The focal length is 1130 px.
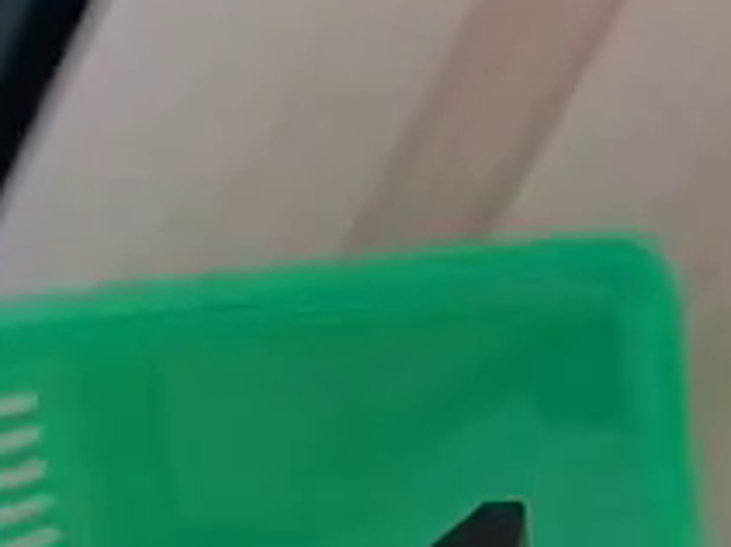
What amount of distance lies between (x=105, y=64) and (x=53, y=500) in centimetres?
8.7

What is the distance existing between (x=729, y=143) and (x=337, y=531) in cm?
10.5

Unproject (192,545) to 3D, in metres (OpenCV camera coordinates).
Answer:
(-0.034, 0.055, 0.233)

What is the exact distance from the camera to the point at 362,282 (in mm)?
156

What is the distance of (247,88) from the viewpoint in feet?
0.749

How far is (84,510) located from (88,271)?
0.048 meters

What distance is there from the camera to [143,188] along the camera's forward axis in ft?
0.779

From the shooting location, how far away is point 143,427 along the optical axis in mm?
235

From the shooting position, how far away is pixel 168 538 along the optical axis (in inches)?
9.25

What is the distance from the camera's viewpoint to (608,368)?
20.3 centimetres

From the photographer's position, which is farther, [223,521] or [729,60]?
[223,521]

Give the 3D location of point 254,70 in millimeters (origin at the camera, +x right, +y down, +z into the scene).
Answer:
(-20, -38, 228)

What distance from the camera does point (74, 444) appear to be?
23.8cm

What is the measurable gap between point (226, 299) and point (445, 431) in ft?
0.216

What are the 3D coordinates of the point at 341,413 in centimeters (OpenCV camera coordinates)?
(-0.4, 2.7, 22.1)

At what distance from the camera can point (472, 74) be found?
0.694 feet

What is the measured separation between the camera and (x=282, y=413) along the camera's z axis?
22.6 cm

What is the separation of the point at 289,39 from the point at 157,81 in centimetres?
2.9

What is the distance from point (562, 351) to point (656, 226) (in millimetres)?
29
